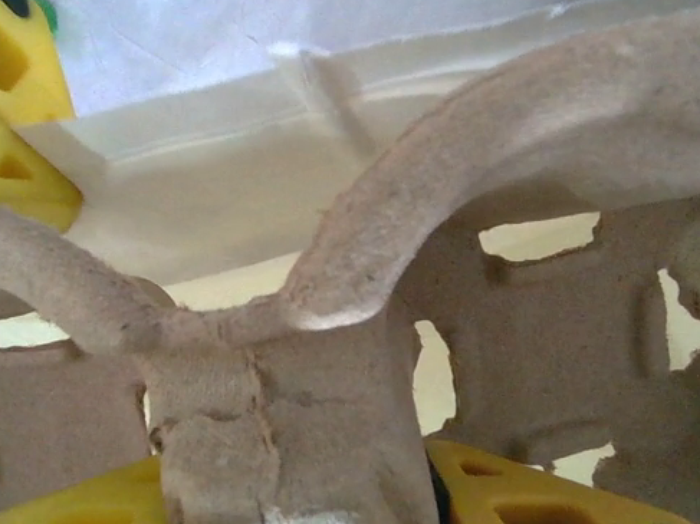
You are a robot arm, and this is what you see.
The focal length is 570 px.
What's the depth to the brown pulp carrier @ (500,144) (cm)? around 5.7 centimeters
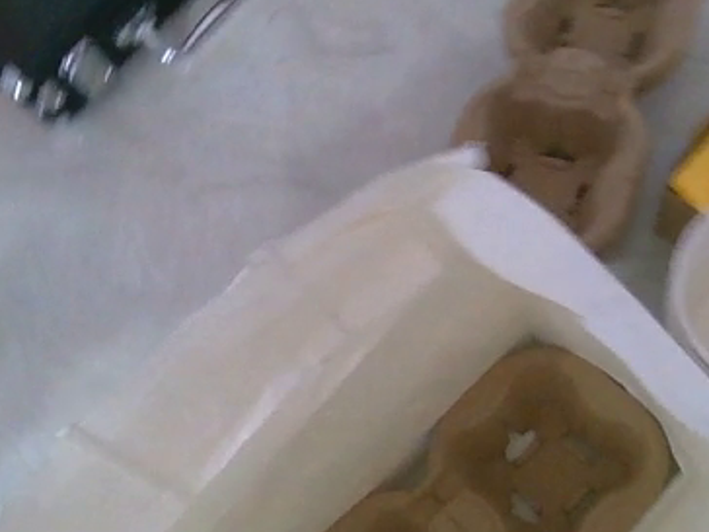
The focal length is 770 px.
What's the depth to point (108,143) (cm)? around 59.4 centimeters
